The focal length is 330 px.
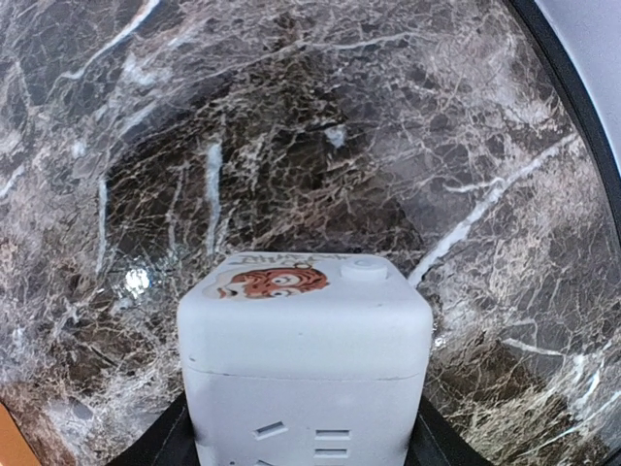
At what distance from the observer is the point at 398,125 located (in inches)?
4.53

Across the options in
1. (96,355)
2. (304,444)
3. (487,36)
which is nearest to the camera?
(304,444)

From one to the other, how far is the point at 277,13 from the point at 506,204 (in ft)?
0.390

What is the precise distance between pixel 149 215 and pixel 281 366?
89mm

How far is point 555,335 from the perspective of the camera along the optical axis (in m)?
0.123

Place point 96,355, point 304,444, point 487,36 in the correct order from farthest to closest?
point 96,355, point 487,36, point 304,444

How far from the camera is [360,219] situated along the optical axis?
120mm

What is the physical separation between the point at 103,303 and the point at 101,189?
0.051 m

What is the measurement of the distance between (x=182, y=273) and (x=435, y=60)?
130mm

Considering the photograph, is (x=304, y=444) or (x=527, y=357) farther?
(x=527, y=357)

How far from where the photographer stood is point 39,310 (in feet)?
0.438

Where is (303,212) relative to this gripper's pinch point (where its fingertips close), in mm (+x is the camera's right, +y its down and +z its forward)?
(0, -60, 27)

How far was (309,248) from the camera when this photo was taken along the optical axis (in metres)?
0.123

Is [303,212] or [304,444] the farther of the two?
[303,212]

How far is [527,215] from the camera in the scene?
0.117m

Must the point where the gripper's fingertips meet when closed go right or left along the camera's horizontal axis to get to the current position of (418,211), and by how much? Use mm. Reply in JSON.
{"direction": "right", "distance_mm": 43}

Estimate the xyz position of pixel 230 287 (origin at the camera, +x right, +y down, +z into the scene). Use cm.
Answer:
(-1.6, 1.2, 7.2)

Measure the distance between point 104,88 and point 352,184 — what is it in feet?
0.371

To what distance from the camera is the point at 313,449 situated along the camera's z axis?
0.218 ft

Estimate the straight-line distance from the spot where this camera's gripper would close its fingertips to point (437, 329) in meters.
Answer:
0.065

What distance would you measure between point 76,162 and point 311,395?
134 mm

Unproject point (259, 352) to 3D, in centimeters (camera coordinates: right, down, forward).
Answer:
(-0.8, 2.4, 6.4)

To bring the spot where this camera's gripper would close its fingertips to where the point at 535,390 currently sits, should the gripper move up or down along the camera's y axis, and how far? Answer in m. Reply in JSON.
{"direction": "down", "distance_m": 0.028}

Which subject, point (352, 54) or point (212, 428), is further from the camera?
point (352, 54)

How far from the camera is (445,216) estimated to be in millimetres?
119

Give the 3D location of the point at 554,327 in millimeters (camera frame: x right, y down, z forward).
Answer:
(121, 45, 123)

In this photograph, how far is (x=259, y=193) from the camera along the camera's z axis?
0.396ft
